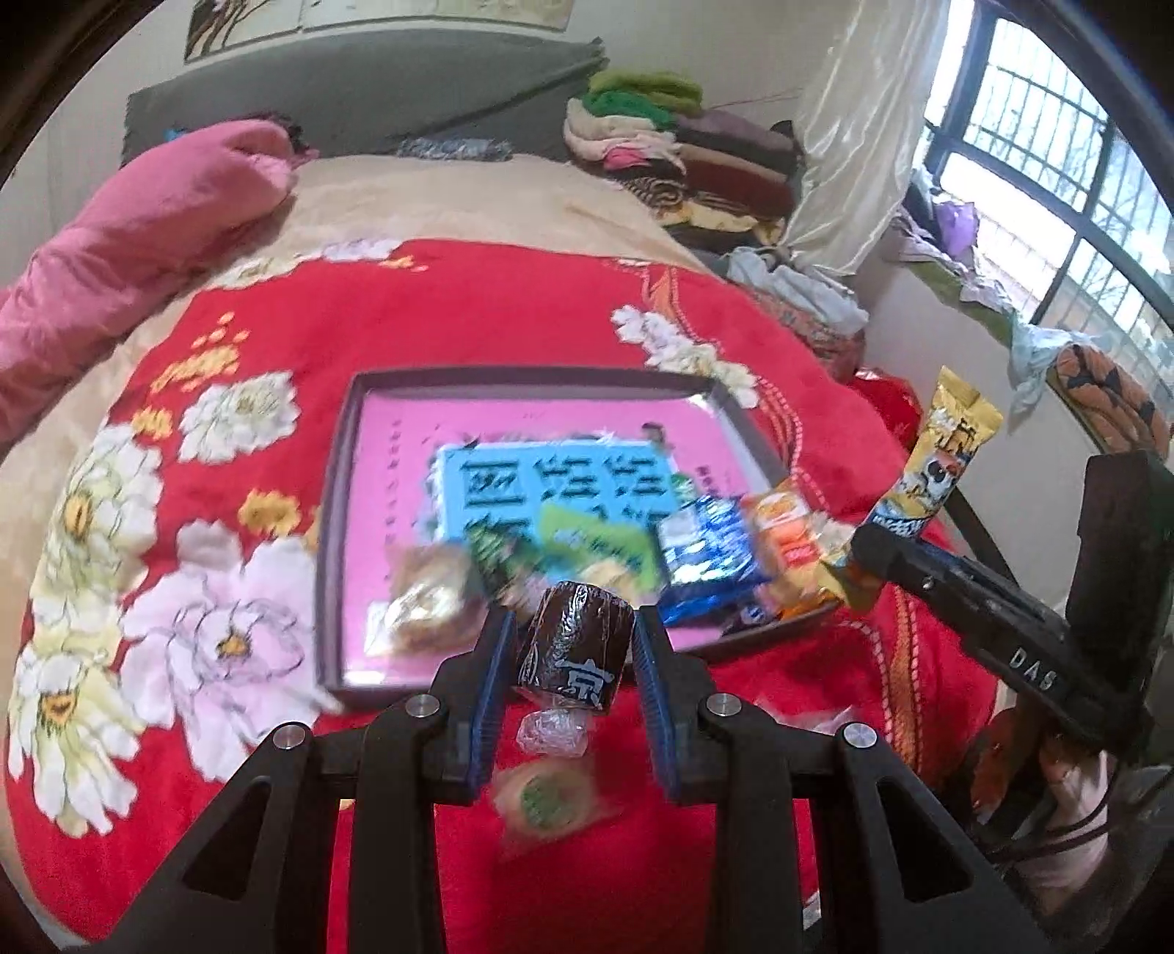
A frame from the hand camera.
Prompt: To shove the tray at (x=397, y=415) toward the middle of the image, which side of it do you press on, left or right?
Response: left

Prompt: Assuming x increases rightward, does the tray at (x=397, y=415) have a smaller x-coordinate than the image's centre pixel?
Response: yes

